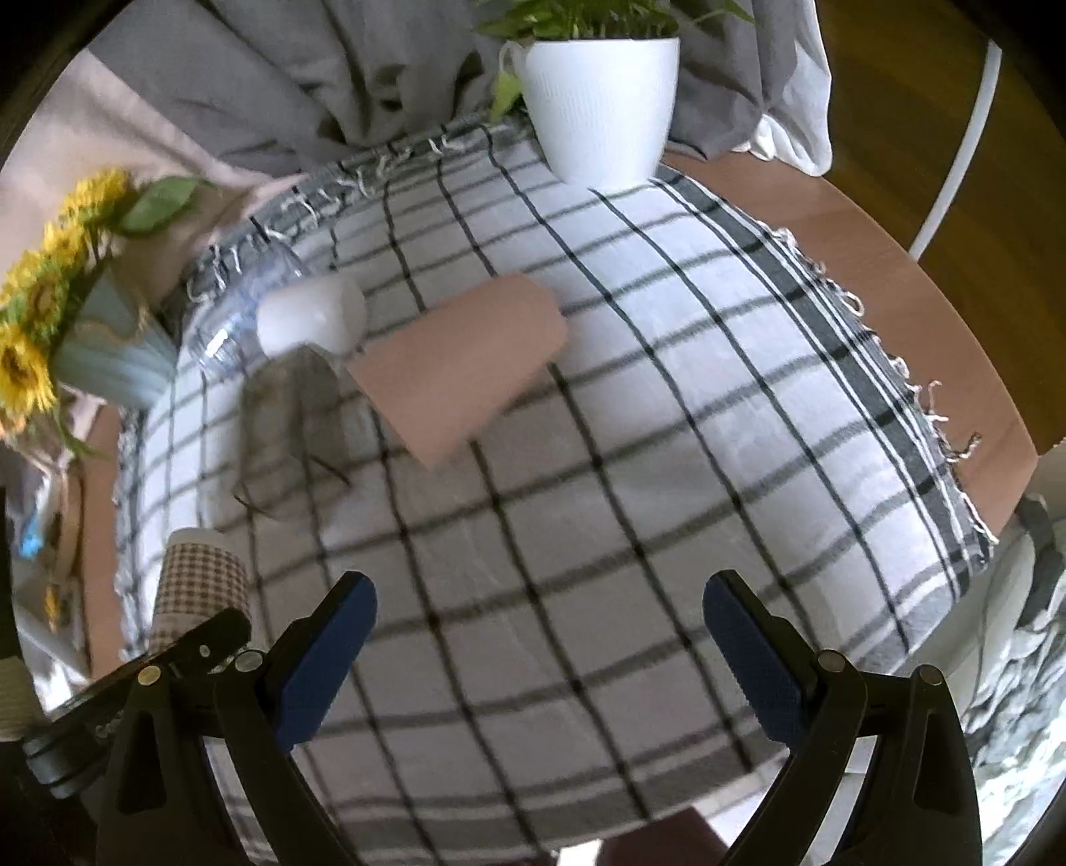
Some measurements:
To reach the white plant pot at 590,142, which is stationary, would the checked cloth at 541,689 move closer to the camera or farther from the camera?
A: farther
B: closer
A: farther
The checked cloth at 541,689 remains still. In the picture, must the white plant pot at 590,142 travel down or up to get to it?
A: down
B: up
A: down
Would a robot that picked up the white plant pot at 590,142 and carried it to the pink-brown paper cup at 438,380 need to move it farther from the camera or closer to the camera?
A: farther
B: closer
B: closer
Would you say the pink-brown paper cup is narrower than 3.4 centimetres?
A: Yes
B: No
B: No
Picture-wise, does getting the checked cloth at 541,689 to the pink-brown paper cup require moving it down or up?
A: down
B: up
B: up
